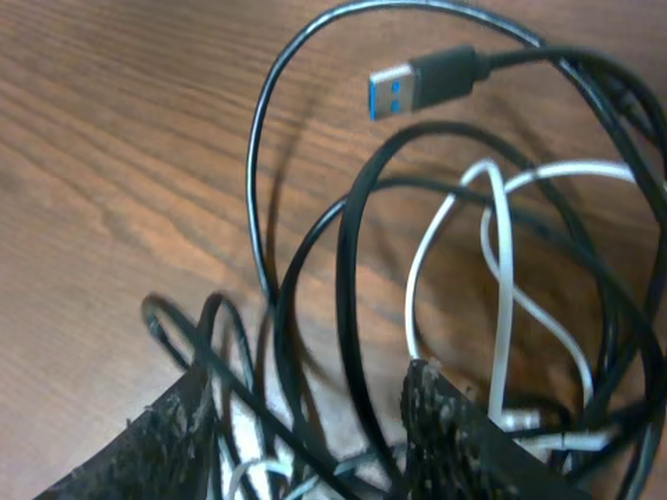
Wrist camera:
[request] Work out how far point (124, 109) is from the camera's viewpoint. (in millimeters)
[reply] Its depth is about 240 mm.
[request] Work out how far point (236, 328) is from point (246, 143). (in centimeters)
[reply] It comes to 9.1 cm.
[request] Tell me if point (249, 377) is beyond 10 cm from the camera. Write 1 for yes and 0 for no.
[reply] 1
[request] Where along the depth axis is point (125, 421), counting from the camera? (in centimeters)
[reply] It's 20.6 cm away.
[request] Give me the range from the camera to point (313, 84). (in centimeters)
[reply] About 22.1 cm.
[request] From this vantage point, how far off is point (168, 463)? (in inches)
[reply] Close to 2.7 in.
